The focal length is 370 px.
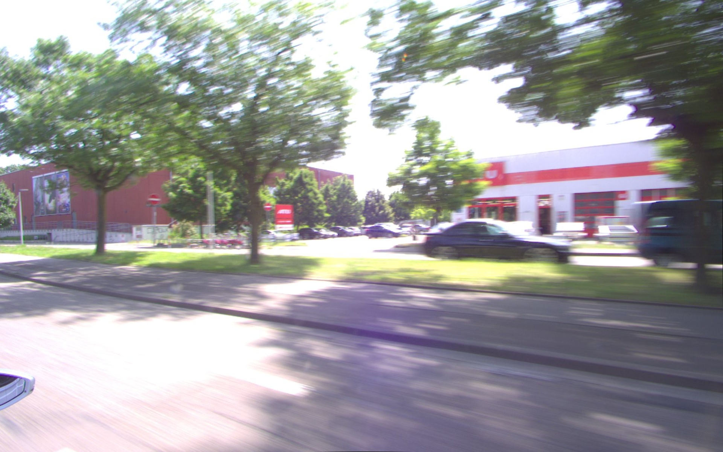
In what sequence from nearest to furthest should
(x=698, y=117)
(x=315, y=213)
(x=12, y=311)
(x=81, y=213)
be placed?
(x=698, y=117) < (x=12, y=311) < (x=315, y=213) < (x=81, y=213)

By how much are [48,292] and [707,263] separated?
15122 mm

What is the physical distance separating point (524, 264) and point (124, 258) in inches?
672

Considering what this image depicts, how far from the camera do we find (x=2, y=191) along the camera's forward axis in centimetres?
4057

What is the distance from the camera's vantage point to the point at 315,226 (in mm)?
54273

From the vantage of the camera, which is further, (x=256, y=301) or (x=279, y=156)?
(x=279, y=156)

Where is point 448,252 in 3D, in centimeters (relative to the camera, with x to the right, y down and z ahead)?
(285, 61, 1221)

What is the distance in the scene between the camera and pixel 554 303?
255 inches

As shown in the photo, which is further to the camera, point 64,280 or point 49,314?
point 64,280

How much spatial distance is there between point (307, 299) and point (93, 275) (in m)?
9.46

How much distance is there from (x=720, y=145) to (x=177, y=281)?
12613 mm

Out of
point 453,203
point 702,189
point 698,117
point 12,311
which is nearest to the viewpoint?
point 698,117

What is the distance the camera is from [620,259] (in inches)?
547

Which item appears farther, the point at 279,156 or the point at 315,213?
the point at 315,213

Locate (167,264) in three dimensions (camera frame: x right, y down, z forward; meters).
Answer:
(-7.58, 1.17, 14.39)

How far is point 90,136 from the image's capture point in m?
15.9

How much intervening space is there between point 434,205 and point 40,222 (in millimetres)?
71187

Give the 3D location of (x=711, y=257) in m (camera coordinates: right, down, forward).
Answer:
(6.32, 0.42, 6.68)

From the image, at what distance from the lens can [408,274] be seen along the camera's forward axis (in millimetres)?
9394

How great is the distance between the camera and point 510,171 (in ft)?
107

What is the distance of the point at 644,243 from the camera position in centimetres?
946

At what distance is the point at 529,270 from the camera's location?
9333 mm

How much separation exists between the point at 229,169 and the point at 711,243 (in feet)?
49.1
